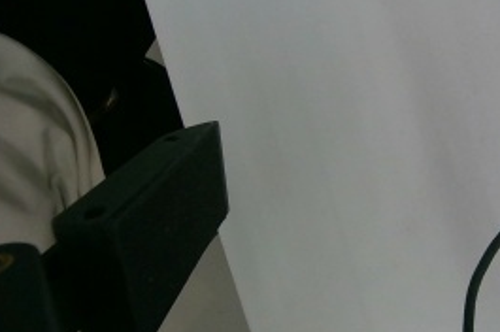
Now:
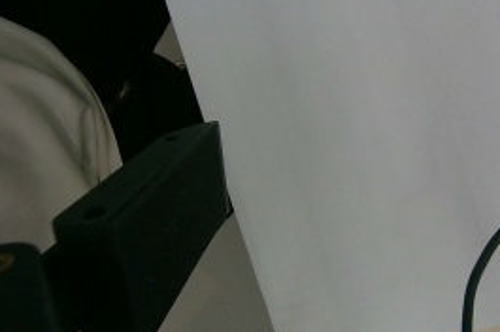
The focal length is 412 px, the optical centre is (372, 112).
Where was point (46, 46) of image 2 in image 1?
[25, 51]
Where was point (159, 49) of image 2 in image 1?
[150, 54]
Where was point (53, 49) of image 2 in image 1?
[34, 55]
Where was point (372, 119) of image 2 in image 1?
[370, 140]
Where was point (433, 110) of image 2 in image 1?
[436, 130]
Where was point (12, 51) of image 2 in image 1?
out of view
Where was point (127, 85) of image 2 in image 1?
[114, 93]
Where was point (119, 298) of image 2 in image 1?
on the gripper
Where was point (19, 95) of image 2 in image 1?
out of view
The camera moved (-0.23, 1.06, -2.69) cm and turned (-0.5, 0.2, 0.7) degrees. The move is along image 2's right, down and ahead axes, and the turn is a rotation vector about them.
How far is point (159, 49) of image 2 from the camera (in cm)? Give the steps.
In image 1: (150, 54)
Lens distortion: small
With the camera's turn undone = (150, 54) rotated by (0.5, -0.2, -0.7) degrees = (147, 53)
Parallax in x = 147 - 159 = -12 px
Pixels from centre = 147 - 372 = -225 px
Depth = (focal length * move right - pixels from centre * move ahead) / parallax = (412 * (-0.23) - (-225) * (-2.69)) / (-12) = (-94.76 - 605.25) / (-12) = -700.01 / (-12) = 58.3 cm
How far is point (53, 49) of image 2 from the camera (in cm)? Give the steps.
In image 1: (34, 55)
Lens distortion: small
With the camera's turn undone = (34, 55) rotated by (0.5, -0.2, -0.7) degrees = (30, 55)
Parallax in x = 30 - 53 = -23 px
Pixels from centre = 30 - 372 = -342 px
Depth = (focal length * move right - pixels from centre * move ahead) / parallax = (412 * (-0.23) - (-342) * (-2.69)) / (-23) = (-94.76 - 919.98) / (-23) = -1014.74 / (-23) = 44.1 cm
